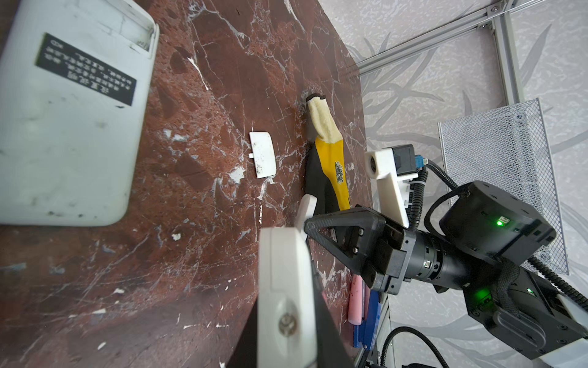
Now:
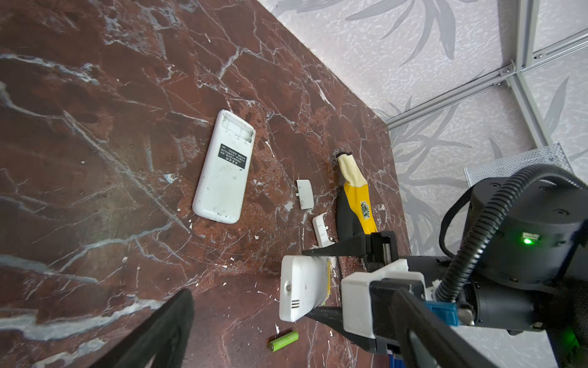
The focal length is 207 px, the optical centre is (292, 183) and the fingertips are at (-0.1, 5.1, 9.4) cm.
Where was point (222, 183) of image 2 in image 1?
[58, 136]
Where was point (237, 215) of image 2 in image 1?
[119, 208]
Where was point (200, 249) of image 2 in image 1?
[12, 299]
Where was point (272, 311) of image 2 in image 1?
[212, 347]
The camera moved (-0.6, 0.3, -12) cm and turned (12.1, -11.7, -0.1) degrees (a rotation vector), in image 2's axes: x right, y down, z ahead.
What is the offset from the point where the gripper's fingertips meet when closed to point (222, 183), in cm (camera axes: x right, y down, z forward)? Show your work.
In image 1: (58, 136)
Lens distortion: small
Without the rotation = (58, 136) rotated by (-12.1, 11.7, 0.1) degrees = (141, 184)
Disparity in x = 141 − 222 = -81 px
Pixels from centre = 141 − 292 = -151 px
Depth = (focal length × move right − pixels from centre × move ahead) / disparity = (207 × (-0.6) − (-151) × (-12)) / (-81) = (-124.2 − 1812) / (-81) = -1936.2 / (-81) = 23.9 cm
Right of the camera = (x − centre x) × depth / focal length = (222 − 292) × 23.9 / 207 = -8.1 cm
Down from the camera = (y − centre y) × depth / focal length = (183 − 183) × 23.9 / 207 = 0.0 cm
From the fingertips = (right, down, depth) − fingertips = (-8.1, 0.0, 23.9) − (-0.1, 5.1, 9.4) = (-8.0, -5.1, 14.5) cm
Between the fingers? no
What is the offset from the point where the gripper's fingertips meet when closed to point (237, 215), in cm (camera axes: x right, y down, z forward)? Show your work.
In image 1: (119, 208)
Lens distortion: small
Without the rotation = (119, 208) rotated by (-12.1, 11.7, 0.1) degrees = (175, 248)
Disparity in x = 175 − 237 = -62 px
Pixels from centre = 175 − 292 = -117 px
Depth = (focal length × move right − pixels from centre × move ahead) / disparity = (207 × (-0.6) − (-117) × (-12)) / (-62) = (-124.2 − 1404) / (-62) = -1528.2 / (-62) = 24.6 cm
Right of the camera ≈ -6.5 cm
Down from the camera ≈ 3.6 cm
From the fingertips = (right, down, depth) − fingertips = (-6.5, 3.6, 24.6) − (-0.1, 5.1, 9.4) = (-6.4, -1.5, 15.2) cm
Between the fingers? no
